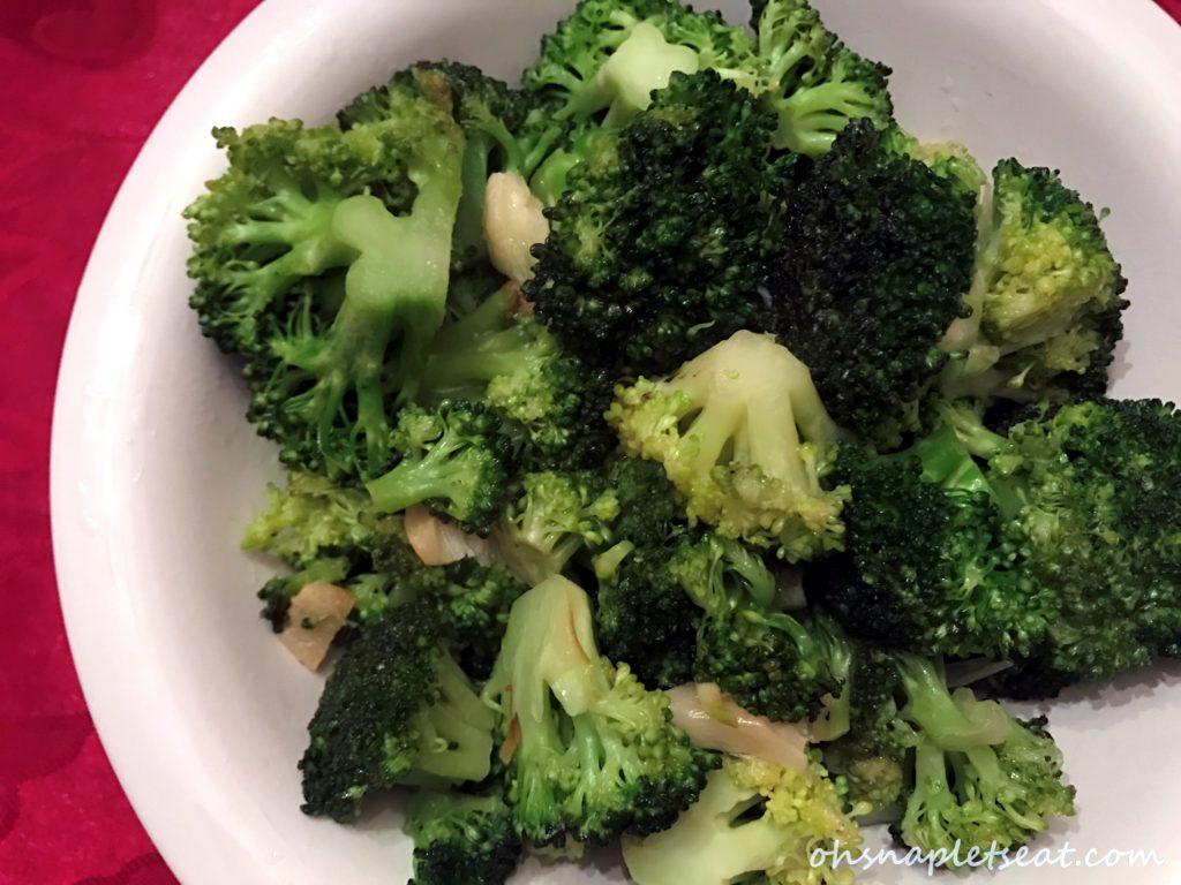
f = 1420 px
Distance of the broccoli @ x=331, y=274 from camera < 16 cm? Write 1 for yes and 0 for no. 0
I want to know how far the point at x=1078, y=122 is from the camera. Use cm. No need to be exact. Depth: 27 cm.
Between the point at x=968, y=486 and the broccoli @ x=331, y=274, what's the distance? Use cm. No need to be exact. approx 12 cm
